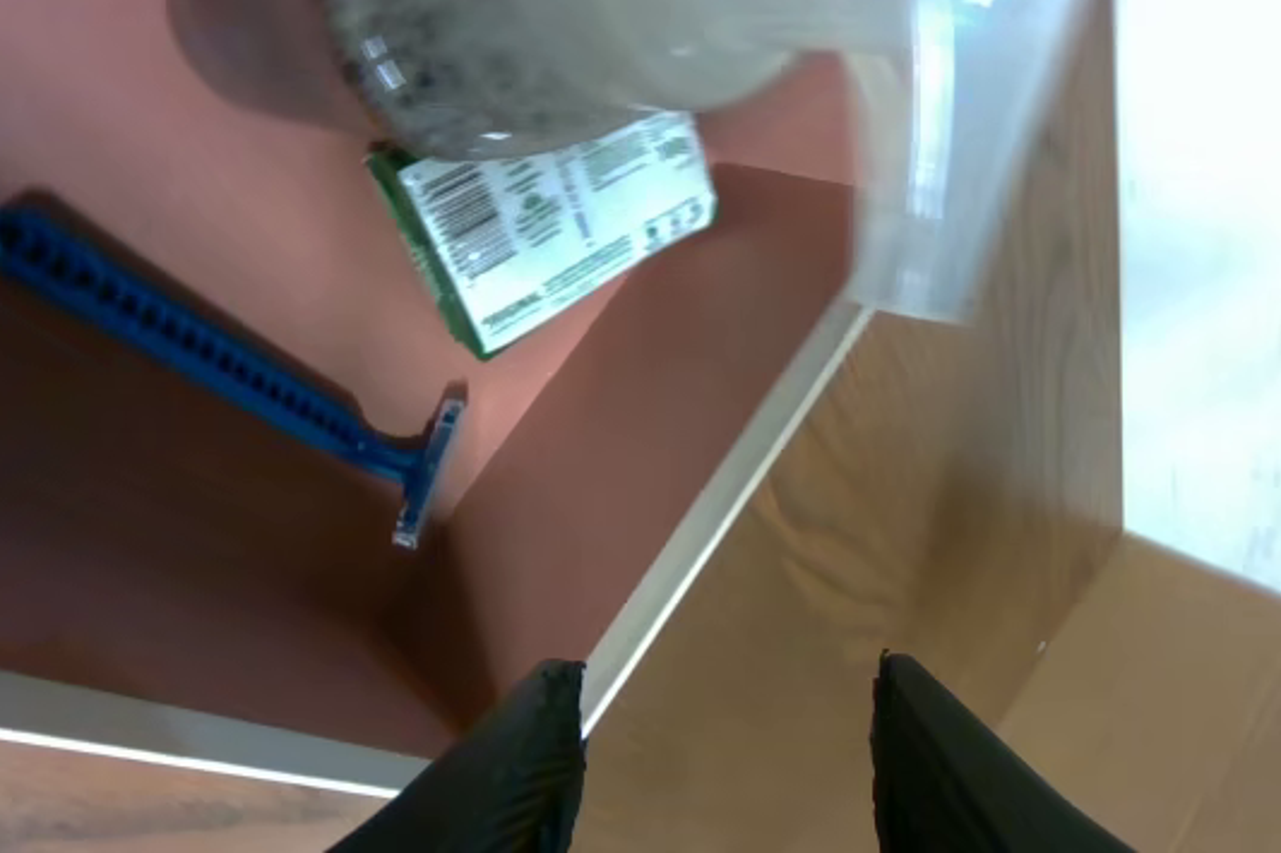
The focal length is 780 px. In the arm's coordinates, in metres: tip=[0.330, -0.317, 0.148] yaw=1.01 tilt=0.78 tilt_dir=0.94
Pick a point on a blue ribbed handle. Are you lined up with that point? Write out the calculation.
Blue ribbed handle: pixel (34, 251)
Spot straight below the gripper: (270, 337)
Offset right in the picture ≈ -0.037 m
Offset up in the picture ≈ 0.029 m
Picture right, in the arm's axes = (cos(yaw), sin(yaw)) = (cos(1.01), sin(1.01)) = (0.532, 0.847)
Picture up, in the arm's axes = (-sin(yaw), cos(yaw)) = (-0.847, 0.532)
Move = offset right * picture right + offset up * picture up = -0.037 * (0.532, 0.847) + 0.029 * (-0.847, 0.532) = (-0.044, -0.016) m
New position = tip + move = (0.330, -0.317) + (-0.044, -0.016) = (0.286, -0.333) m
Length of the move = sqrt((-0.044)^2 + (-0.016)^2) = 0.047 m
Lined up (within 0.02 m)? 0.047 >= 0.02, so no
